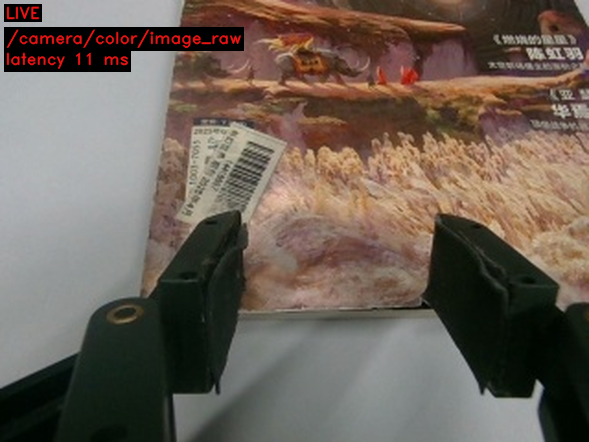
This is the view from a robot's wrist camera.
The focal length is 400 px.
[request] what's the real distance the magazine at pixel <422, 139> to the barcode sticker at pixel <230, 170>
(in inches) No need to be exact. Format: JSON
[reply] {"answer_in": 3}
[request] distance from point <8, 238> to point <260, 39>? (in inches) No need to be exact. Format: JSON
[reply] {"answer_in": 4}
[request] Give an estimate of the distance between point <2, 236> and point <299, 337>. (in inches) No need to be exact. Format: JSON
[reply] {"answer_in": 3}
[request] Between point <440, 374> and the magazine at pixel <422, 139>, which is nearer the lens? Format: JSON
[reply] {"answer": "point <440, 374>"}
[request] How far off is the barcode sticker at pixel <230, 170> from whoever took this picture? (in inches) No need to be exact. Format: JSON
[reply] {"answer_in": 5}
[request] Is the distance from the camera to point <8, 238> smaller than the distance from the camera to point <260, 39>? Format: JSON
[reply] {"answer": true}
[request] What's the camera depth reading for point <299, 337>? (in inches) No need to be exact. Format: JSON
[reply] {"answer_in": 4}
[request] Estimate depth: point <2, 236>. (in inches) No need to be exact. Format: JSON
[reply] {"answer_in": 4}
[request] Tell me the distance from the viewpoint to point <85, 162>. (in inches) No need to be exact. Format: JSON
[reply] {"answer_in": 5}
